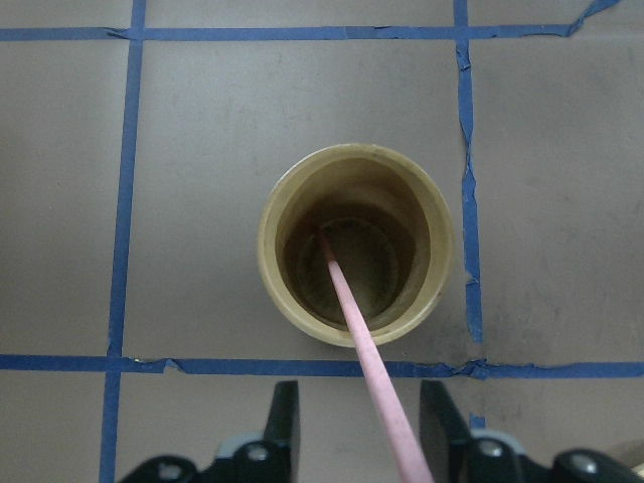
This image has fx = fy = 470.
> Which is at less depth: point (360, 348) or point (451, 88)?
Point (360, 348)
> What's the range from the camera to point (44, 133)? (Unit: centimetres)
Approx. 33.8 centimetres
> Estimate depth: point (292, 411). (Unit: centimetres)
Approx. 13.5 centimetres
